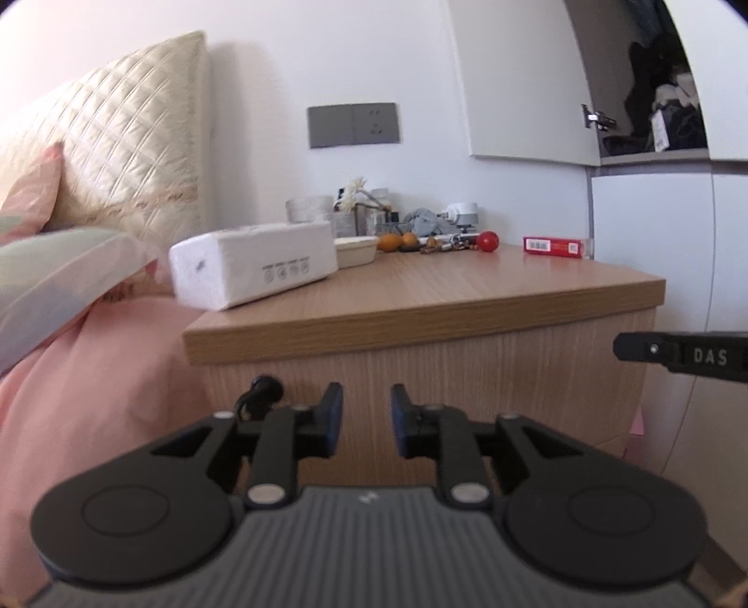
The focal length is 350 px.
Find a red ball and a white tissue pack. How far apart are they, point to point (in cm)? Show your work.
Red ball: at (486, 241), depth ~ 44.8 cm
White tissue pack: at (224, 269), depth ~ 23.3 cm
Offset across the image ~ 27.1 cm
Depth offset = 44.8 - 23.3 = 21.5 cm
Straight-line distance = sqrt(offset across the image**2 + depth offset**2) = sqrt(27.1**2 + 21.5**2) = 34.6 cm
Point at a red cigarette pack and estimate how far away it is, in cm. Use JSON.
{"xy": [543, 245], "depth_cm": 39.5}
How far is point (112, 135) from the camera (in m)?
0.406
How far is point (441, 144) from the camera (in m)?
0.622
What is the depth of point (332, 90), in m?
0.568
